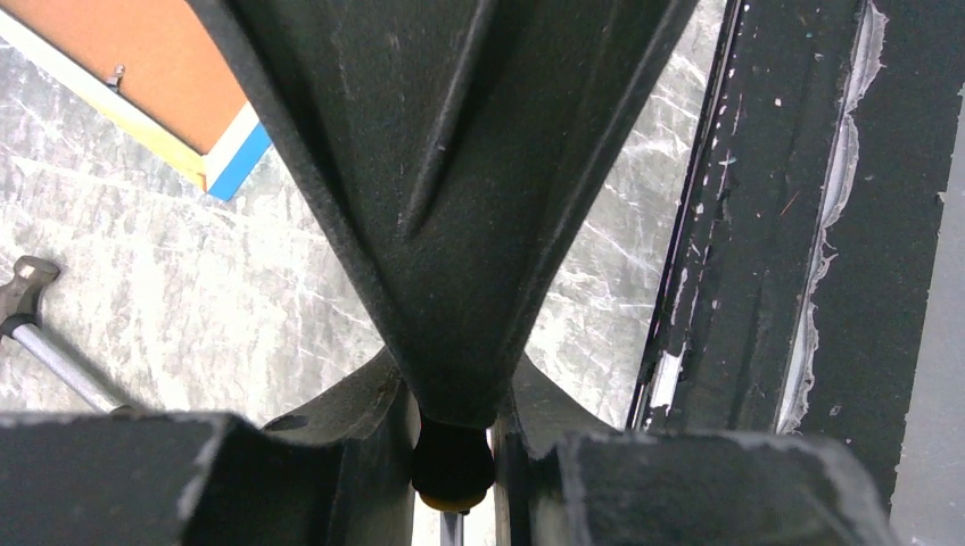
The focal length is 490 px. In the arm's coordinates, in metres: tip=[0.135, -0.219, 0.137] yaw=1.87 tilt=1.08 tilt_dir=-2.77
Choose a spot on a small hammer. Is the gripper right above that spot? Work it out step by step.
Small hammer: pixel (34, 272)
Where the gripper would land: (461, 333)
Gap right in the image ≈ -0.289 m
Gap up in the image ≈ 0.044 m
Image right, in the arm's axes = (cos(yaw), sin(yaw)) = (cos(1.87), sin(1.87)) = (-0.295, 0.956)
Image up, in the arm's axes = (-sin(yaw), cos(yaw)) = (-0.956, -0.295)
Move = gap right × image right + gap up × image up = -0.289 × (-0.295, 0.956) + 0.044 × (-0.956, -0.295) = (0.043, -0.289) m
New position = tip + move = (0.135, -0.219) + (0.043, -0.289) = (0.178, -0.508) m
Distance to move = √(0.043² + (-0.289)²) = 0.292 m
Lined up (within 0.02 m)? 0.292 ≥ 0.02, so no
